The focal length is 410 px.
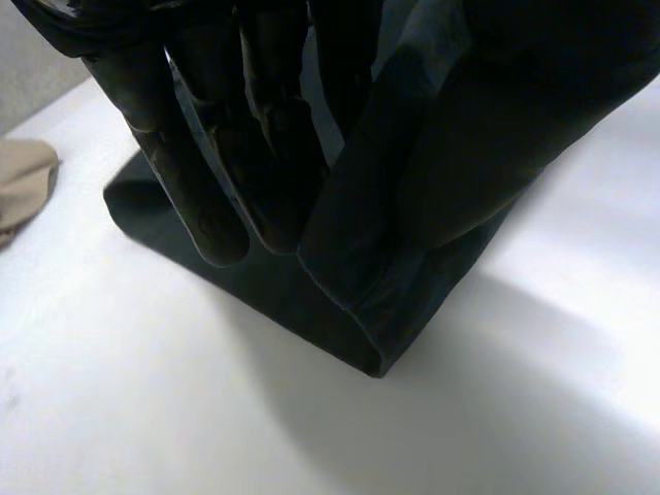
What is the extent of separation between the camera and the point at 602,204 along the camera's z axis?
0.176 meters

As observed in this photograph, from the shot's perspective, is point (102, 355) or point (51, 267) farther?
point (51, 267)

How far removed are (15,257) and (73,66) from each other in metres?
0.483

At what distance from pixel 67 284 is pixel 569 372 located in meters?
0.256

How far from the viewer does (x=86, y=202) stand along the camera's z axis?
297 millimetres

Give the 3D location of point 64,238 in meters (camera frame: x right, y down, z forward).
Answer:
(-0.180, -0.008, 0.271)

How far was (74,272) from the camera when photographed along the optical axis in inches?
9.43

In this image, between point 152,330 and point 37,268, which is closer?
point 152,330

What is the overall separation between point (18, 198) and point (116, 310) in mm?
194

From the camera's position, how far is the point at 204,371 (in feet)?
0.559

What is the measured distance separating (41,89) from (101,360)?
2.007 ft

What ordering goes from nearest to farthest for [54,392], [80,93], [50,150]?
[54,392] → [50,150] → [80,93]

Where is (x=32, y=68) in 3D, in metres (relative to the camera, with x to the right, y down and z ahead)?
(-0.442, -0.270, 0.594)

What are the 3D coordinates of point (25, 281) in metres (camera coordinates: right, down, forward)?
(-0.193, 0.019, 0.253)

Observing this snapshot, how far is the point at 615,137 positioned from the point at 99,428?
27.3cm

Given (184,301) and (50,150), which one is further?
(50,150)

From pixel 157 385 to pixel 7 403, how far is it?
0.083 m

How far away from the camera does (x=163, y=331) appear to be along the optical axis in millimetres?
190

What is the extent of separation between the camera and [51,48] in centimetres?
59.7

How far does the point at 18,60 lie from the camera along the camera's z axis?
0.581 m

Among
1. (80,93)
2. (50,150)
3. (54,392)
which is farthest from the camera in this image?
(80,93)

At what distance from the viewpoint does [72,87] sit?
63.0 centimetres

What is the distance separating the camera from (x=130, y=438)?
0.522ft
